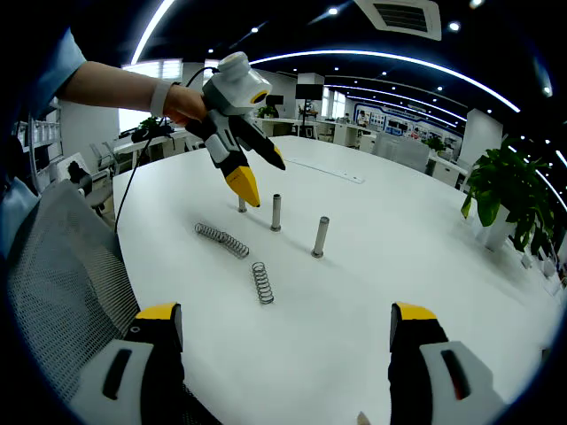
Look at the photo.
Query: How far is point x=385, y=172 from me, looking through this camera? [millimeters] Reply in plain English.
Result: That's 692mm.
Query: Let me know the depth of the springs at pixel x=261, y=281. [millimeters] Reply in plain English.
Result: Roughly 203mm.
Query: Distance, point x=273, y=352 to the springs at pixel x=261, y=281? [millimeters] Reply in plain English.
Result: approx 84mm
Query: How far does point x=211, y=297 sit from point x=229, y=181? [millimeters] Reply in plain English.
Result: The distance is about 131mm.
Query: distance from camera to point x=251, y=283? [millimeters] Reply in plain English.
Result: I'd say 207mm.
